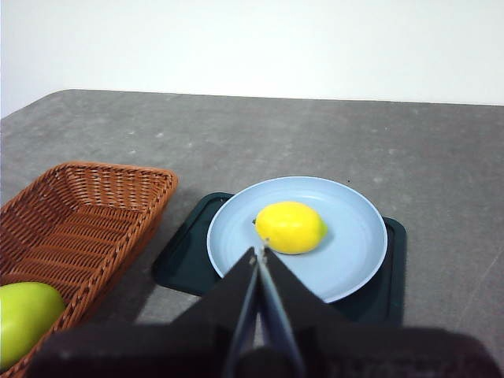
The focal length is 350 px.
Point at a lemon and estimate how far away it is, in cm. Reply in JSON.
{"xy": [293, 228], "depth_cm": 36.7}
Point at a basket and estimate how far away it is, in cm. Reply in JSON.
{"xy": [74, 228], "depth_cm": 46.5}
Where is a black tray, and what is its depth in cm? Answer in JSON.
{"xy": [183, 268], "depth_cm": 39.9}
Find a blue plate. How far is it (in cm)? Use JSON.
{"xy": [347, 257], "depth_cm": 38.3}
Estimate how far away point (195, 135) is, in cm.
66.8
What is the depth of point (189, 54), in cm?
79.1
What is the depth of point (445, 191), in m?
0.469
